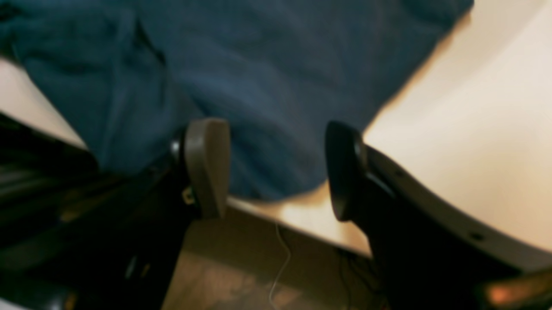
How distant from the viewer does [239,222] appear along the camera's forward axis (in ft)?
3.162

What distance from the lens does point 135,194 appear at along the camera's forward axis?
68 mm

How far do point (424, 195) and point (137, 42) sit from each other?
0.575 feet

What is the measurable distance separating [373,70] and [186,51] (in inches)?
5.07

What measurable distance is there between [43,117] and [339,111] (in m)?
0.201

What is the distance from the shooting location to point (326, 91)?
16.4 centimetres

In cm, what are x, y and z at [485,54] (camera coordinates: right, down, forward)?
(16.0, -7.7, 17.9)

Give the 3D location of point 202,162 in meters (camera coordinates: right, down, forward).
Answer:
(-0.025, 0.002, 0.081)

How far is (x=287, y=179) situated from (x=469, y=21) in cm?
18.0

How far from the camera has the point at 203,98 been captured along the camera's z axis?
0.153m

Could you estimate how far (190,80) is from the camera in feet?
0.504

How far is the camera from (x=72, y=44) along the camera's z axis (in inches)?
5.72

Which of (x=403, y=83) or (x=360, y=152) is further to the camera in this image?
(x=403, y=83)

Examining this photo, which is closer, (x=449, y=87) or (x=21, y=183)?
(x=449, y=87)

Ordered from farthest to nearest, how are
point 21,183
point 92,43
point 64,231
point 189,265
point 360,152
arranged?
point 189,265, point 21,183, point 92,43, point 360,152, point 64,231

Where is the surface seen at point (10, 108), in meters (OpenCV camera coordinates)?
(-0.177, -0.031, 0.154)

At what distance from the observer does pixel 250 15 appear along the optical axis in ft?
0.511

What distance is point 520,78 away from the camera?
18.5cm

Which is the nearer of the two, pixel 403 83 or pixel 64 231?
pixel 64 231

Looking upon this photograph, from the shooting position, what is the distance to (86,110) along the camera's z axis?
14.9 centimetres

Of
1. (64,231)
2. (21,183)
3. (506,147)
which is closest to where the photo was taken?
(64,231)

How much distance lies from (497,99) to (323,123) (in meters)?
0.144

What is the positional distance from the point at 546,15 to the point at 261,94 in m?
0.239
